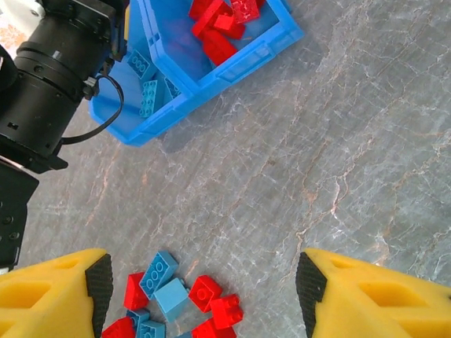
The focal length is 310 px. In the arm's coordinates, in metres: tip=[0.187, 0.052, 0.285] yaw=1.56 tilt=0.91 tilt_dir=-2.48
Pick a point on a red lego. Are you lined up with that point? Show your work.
Red lego: pixel (226, 310)
Spot straight below the gripper: (377, 227)
Gap right in the image ≈ -0.163 m
Gap up in the image ≈ -0.100 m
Image right, in the arm's axes = (cos(yaw), sin(yaw)) = (cos(1.56), sin(1.56)) = (0.011, 1.000)
Image up, in the arm's axes = (-sin(yaw), cos(yaw)) = (-1.000, 0.011)
Move = gap right × image right + gap up × image up = -0.163 × (0.011, 1.000) + (-0.100) × (-1.000, 0.011) = (0.098, -0.164) m
Goal = tip + move = (0.187, 0.052) + (0.098, -0.164) = (0.285, -0.112) m
Length of the move = √(0.098² + (-0.164)²) = 0.191 m
Lined up (within 0.02 m)? 0.191 ≥ 0.02, so no
